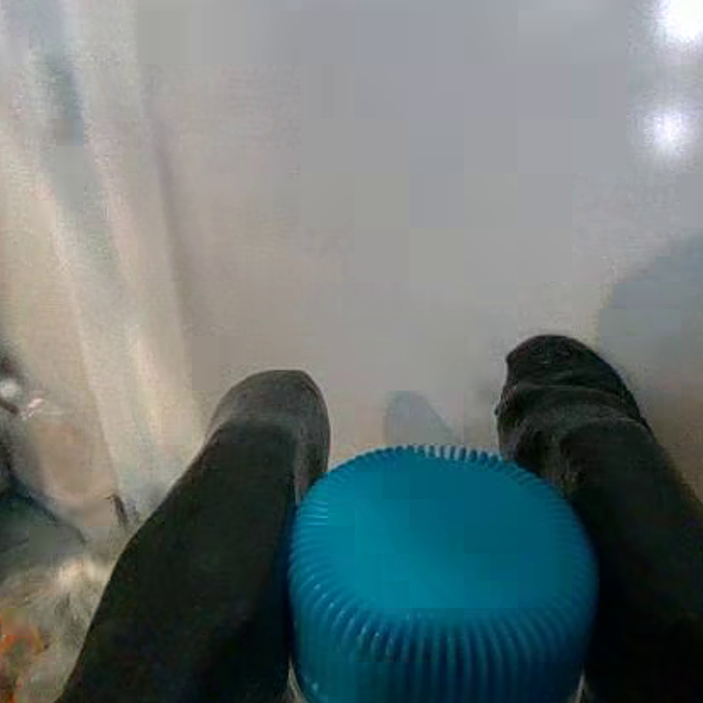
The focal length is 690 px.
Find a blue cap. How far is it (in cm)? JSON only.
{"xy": [442, 598], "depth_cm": 5.9}
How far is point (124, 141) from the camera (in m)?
0.281
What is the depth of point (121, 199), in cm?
30.0
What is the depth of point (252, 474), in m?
0.069
